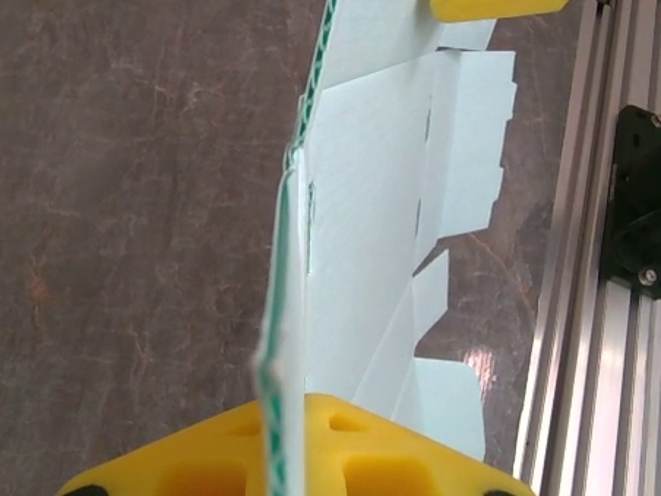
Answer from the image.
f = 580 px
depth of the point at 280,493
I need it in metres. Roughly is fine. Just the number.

0.06

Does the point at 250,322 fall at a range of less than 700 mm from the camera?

yes

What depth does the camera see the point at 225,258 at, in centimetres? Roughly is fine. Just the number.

43

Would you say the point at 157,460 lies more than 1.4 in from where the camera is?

yes

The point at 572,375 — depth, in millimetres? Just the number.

466

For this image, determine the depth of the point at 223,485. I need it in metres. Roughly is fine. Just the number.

0.07

